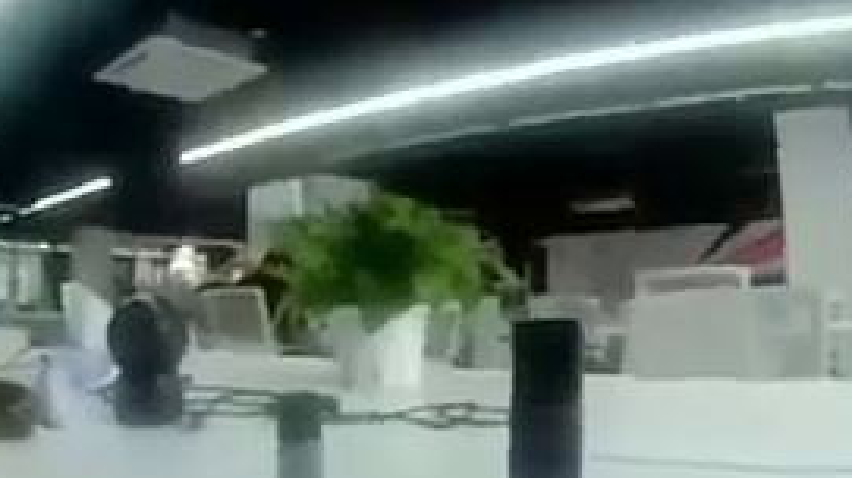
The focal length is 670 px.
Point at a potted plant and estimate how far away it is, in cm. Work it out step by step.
Position in the image: (372, 262)
Edges: (329, 334), (433, 207)
Apparent size = √((433 - 329)² + (334 - 207)²) = 164 px
Physical size ≈ 25.5 cm
Depth = focal length × physical size / apparent size = 670 × 25.5 / 164 = 104.2 cm
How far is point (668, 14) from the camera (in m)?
3.45
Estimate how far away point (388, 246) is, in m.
0.96
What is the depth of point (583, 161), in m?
5.11
